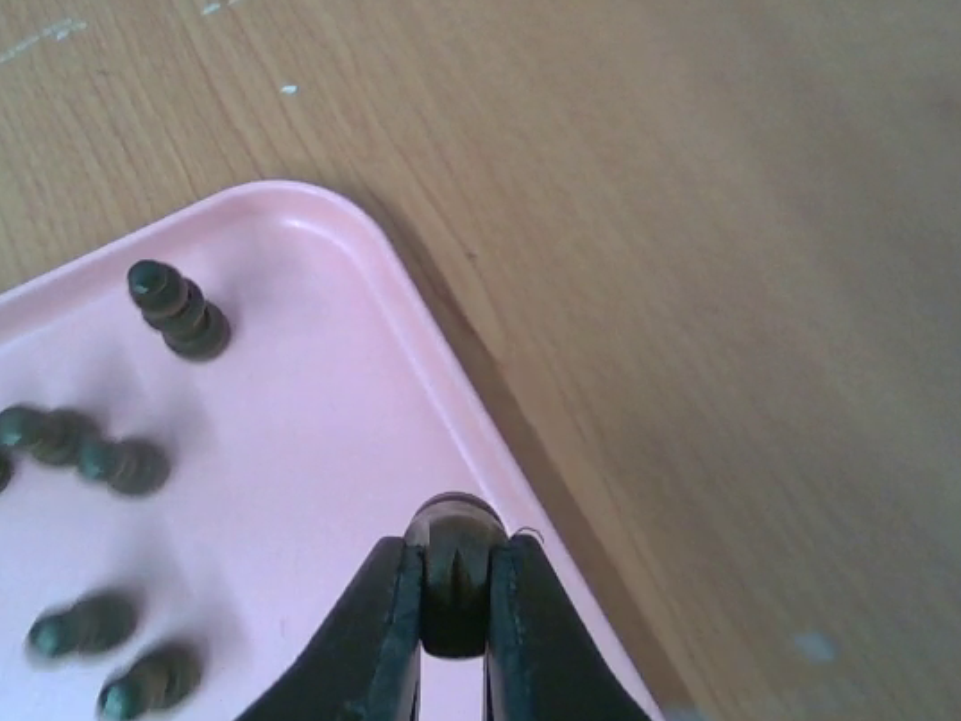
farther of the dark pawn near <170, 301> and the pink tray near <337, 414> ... the pink tray
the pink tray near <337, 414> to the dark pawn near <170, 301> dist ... 5 cm
